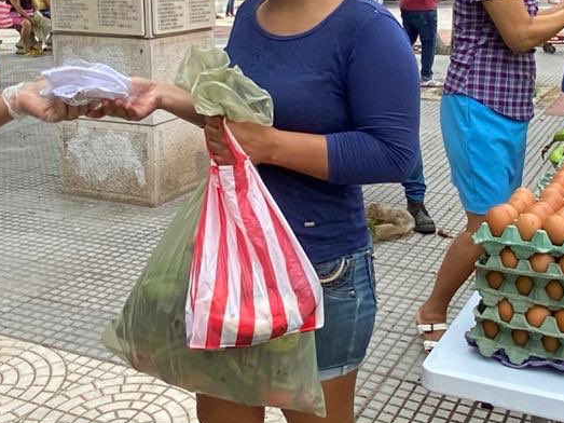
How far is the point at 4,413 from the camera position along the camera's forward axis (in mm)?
3279

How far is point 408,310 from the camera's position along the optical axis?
4.10 meters

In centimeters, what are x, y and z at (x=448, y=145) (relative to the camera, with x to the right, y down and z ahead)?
(77, -31, 353)

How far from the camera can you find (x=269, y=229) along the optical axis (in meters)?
1.71

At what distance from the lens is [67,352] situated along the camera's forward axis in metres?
3.73

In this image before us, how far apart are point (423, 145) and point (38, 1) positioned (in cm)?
1048

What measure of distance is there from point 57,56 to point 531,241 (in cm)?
480

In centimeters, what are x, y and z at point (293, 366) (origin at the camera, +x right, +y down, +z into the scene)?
(3, 34, 180)

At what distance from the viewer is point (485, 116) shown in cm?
331

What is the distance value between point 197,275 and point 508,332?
2.30ft

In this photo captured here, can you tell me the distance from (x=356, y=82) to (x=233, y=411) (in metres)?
0.90

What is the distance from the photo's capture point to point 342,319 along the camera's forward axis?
6.41 ft

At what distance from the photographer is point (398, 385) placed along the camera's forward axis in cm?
342

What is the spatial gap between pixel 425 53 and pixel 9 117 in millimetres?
8126

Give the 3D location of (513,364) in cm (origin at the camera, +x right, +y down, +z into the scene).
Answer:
(51, 33, 173)

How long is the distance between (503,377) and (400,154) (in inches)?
21.1

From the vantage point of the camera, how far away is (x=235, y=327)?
1732 mm

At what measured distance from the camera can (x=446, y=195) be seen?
19.9ft
